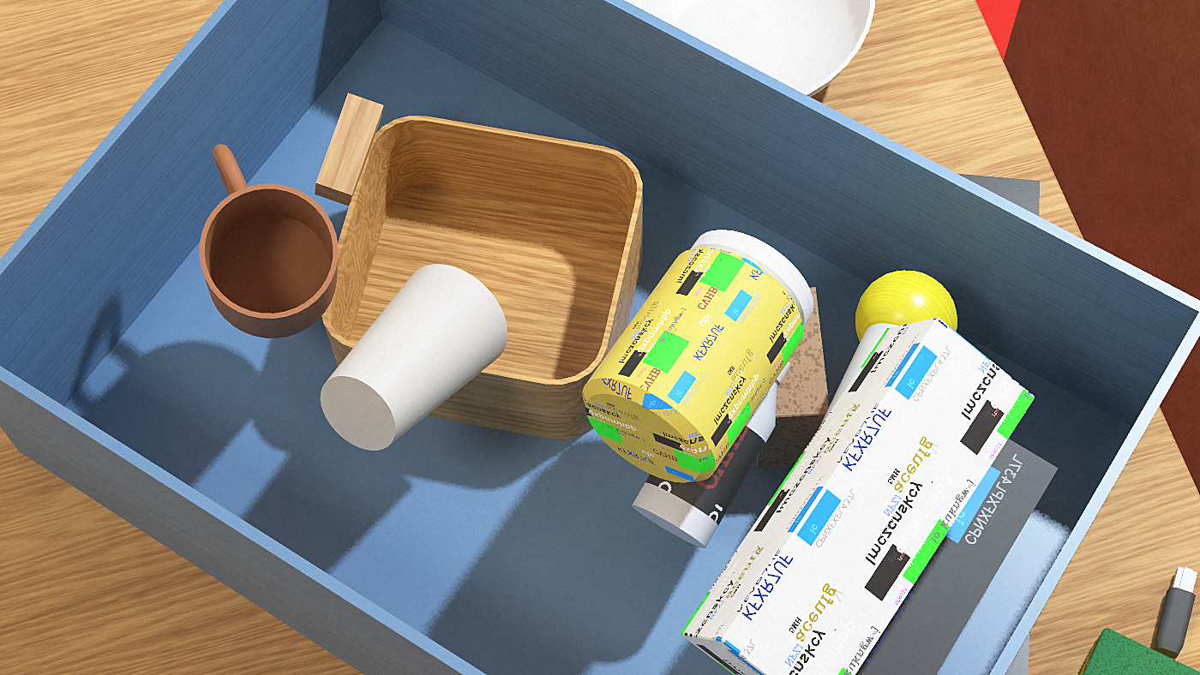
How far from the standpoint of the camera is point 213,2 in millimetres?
1434

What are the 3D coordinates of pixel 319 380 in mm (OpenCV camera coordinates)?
(-182, 28, 1301)

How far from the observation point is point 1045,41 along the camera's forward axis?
2.198 meters

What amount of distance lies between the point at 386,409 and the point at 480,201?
0.285 meters

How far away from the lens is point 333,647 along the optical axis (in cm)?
120.3

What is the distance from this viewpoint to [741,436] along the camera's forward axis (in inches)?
45.47

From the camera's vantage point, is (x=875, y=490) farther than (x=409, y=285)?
No

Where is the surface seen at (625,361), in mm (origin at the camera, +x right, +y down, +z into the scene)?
(14, 13, 1082)

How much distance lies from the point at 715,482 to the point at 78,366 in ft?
1.403

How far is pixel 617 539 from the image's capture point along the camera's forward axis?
1.250 meters

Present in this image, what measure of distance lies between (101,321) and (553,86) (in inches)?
13.22

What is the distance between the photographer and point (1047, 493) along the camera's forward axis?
1256 mm

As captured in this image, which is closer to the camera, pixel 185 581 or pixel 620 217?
pixel 185 581

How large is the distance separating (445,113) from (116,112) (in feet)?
0.754

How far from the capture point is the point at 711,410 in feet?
3.520

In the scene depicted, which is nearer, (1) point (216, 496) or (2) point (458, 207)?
(1) point (216, 496)

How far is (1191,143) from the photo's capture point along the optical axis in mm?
1895
